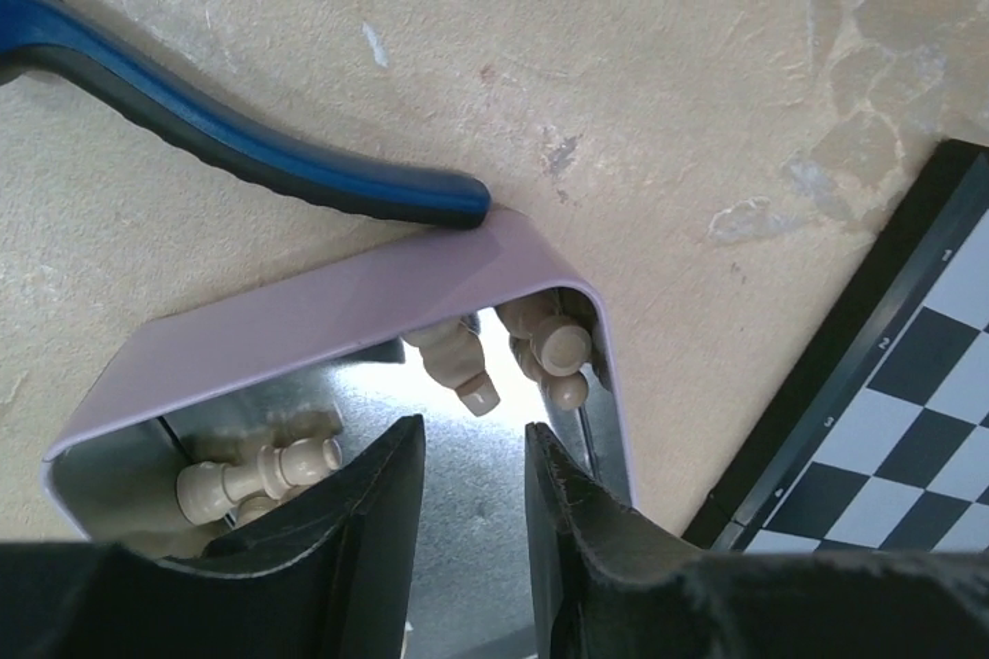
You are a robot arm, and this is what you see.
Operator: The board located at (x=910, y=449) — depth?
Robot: 21.9 centimetres
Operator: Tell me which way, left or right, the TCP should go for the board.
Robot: right
